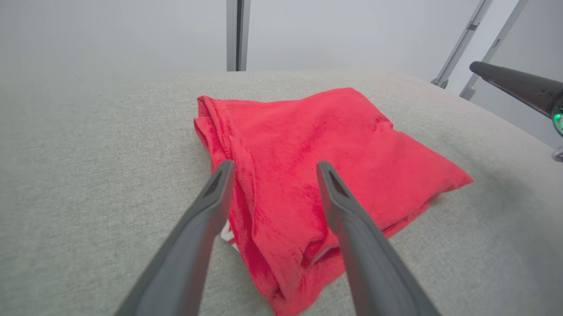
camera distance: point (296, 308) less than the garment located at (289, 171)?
Yes
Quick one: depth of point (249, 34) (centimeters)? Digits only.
64.3
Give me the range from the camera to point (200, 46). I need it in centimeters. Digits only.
61.1
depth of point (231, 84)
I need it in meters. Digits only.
0.336
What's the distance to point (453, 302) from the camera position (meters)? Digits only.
0.149
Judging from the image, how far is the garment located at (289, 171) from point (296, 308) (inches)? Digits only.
3.4
